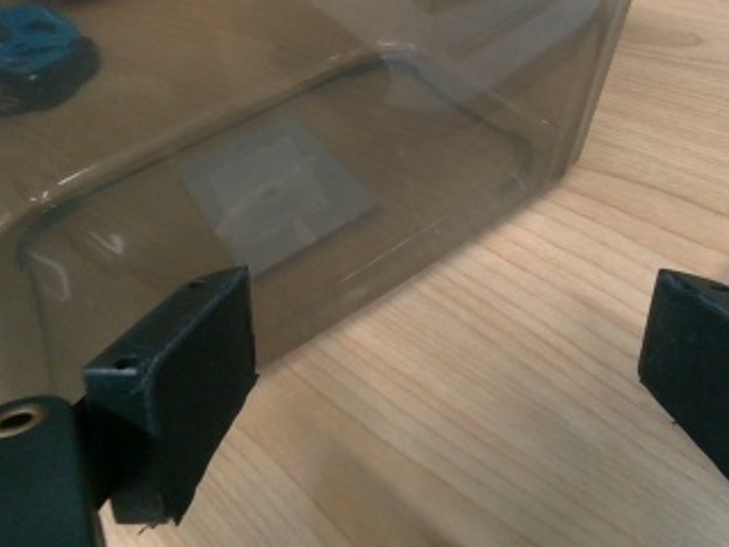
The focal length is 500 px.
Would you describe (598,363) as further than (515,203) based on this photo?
No

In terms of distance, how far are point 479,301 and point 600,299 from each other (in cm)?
3.3

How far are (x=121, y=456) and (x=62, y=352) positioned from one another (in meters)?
0.109

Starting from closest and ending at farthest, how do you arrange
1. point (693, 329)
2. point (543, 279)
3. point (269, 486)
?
point (693, 329) → point (269, 486) → point (543, 279)

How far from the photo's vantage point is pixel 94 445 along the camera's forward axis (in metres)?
0.064

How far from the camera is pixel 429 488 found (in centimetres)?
11.1

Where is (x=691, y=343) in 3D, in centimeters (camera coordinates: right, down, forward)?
(5.1, 1.1, 7.3)

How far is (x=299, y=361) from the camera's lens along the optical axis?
0.454ft

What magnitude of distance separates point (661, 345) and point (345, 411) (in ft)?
0.248

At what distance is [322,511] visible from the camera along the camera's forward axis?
11.3cm

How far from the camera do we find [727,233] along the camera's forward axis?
0.138 metres

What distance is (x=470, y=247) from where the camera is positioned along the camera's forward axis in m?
0.152

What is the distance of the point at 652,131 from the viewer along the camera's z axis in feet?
0.559

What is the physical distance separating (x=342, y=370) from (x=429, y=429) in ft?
0.093

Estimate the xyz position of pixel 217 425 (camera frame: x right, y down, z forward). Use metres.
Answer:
(-0.023, 0.024, 0.079)

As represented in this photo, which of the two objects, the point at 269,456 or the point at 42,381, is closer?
the point at 269,456

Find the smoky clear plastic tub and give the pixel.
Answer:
(292, 172)

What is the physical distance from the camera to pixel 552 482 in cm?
10.7
